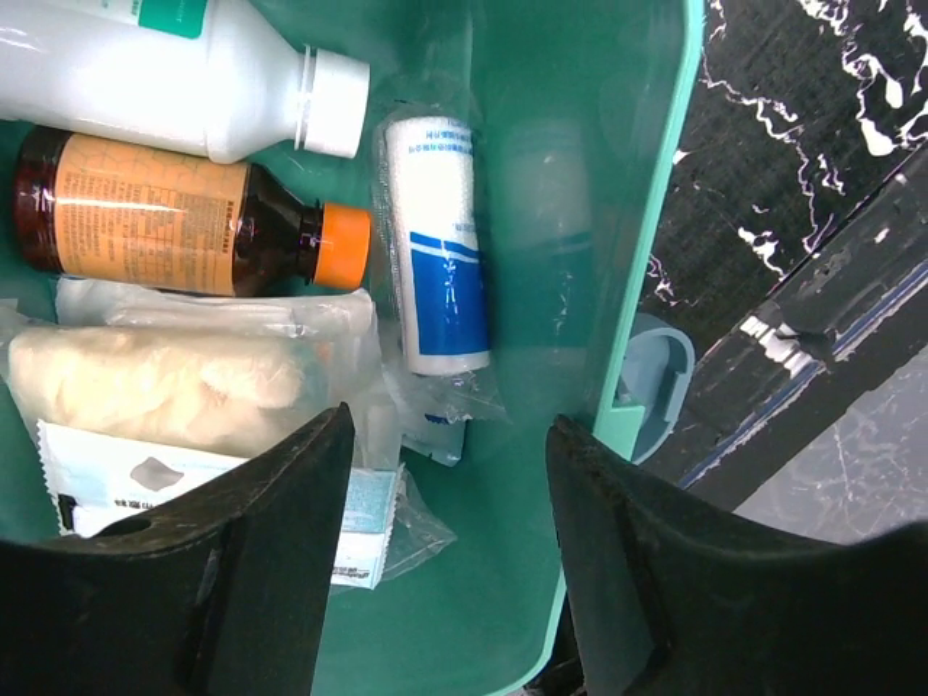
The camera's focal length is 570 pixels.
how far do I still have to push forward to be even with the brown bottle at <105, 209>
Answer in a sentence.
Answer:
In the pointing direction, the distance still to close between the jaws and the brown bottle at <105, 209> is 5.1 cm.
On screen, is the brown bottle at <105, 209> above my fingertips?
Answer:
Yes.
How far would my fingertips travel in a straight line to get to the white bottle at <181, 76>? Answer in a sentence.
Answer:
Right now, the white bottle at <181, 76> is 11.3 cm from the gripper tips.
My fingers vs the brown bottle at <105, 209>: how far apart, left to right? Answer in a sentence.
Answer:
The TCP must translate sideways to align with the brown bottle at <105, 209>, by 9.7 cm to the left.
